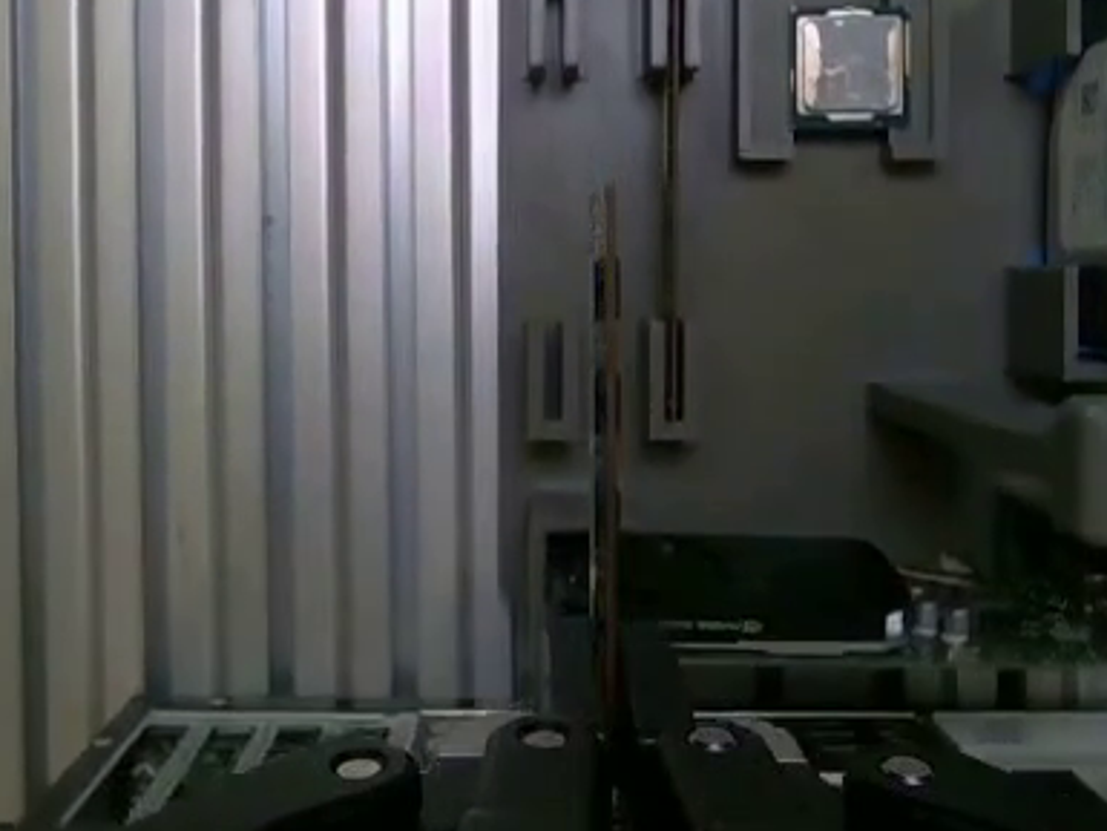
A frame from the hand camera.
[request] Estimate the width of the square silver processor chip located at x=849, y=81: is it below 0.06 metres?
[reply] Yes
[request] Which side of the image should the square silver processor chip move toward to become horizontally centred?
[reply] left
